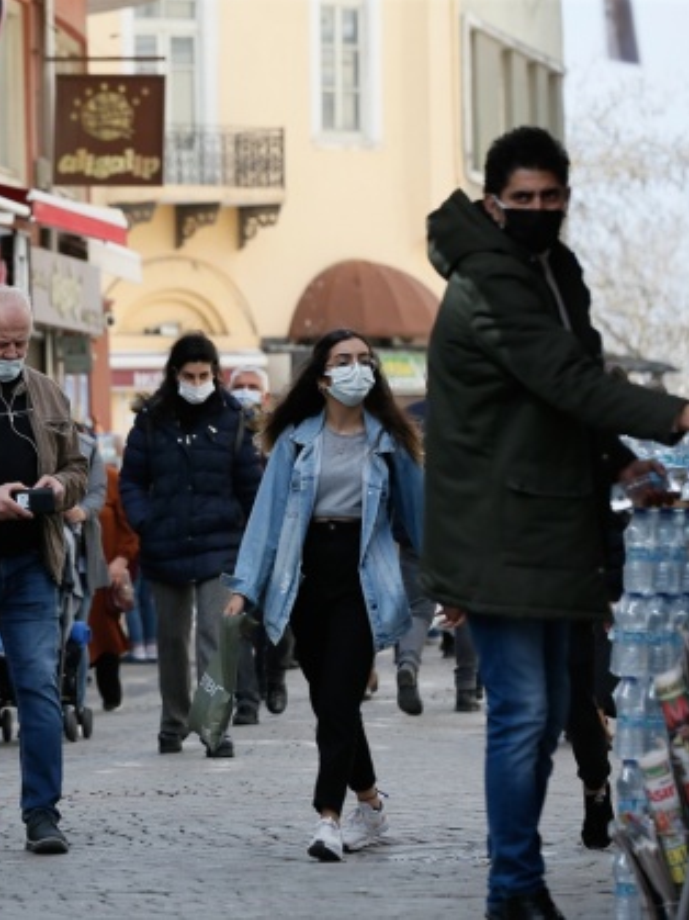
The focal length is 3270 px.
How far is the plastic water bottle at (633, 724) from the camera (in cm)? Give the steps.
Opposite edges: (632, 678), (630, 759)
True size ≈ 19.2 cm
Apparent size = √((632 − 630)² + (759 − 678)²) = 81 px
Distance from the camera = focal length × true size ÷ apparent size = 3270 × 19.2 ÷ 81 = 775.1 cm
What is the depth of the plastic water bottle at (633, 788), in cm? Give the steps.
Opposite edges: (630, 758), (633, 815)
True size ≈ 13.3 cm
Apparent size = √((633 − 630)² + (815 − 758)²) = 57 px
Distance from the camera = focal length × true size ÷ apparent size = 3270 × 13.3 ÷ 57 = 763.0 cm
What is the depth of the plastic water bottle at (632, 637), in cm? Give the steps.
Opposite edges: (630, 596), (628, 677)
True size ≈ 19.2 cm
Apparent size = √((630 − 628)² + (677 − 596)²) = 81 px
Distance from the camera = focal length × true size ÷ apparent size = 3270 × 19.2 ÷ 81 = 775.1 cm
